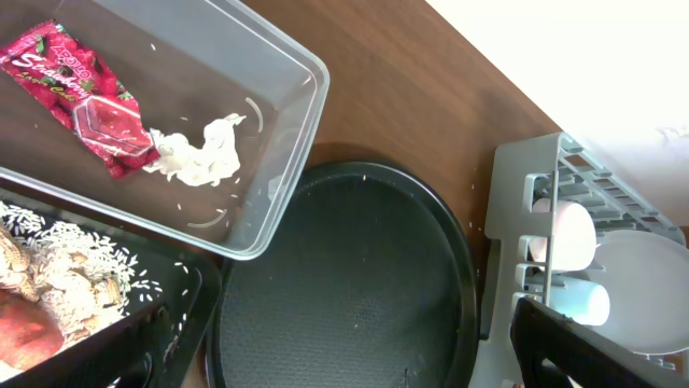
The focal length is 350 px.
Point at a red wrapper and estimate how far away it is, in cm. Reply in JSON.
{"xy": [92, 102], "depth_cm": 28.2}
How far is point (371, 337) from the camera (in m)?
0.411
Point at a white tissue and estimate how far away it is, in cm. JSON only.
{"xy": [199, 156], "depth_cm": 31.4}
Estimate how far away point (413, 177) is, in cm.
45.4
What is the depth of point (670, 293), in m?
0.510
